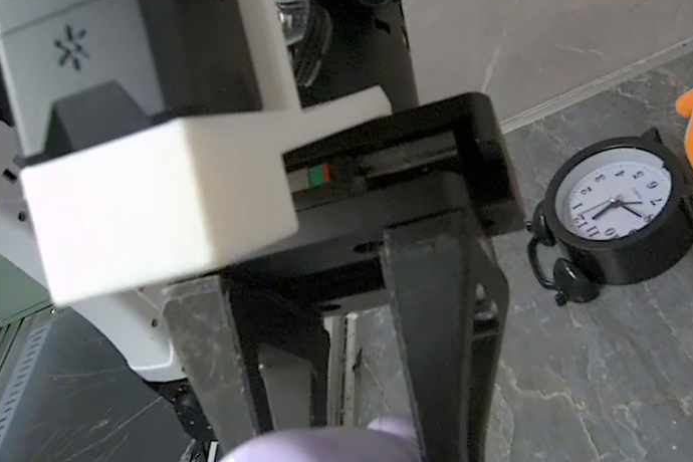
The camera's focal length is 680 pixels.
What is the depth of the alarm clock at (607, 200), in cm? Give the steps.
Actual span ≈ 10.9 cm
Edge pixels: (587, 147), (638, 281)
Apparent span = √((638 - 587)² + (281 - 147)²) = 143 px
Depth = focal length × actual span / apparent span = 680 × 10.9 / 143 = 51.8 cm
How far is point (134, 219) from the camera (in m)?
0.099
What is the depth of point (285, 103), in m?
0.126
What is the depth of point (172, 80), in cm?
9.9
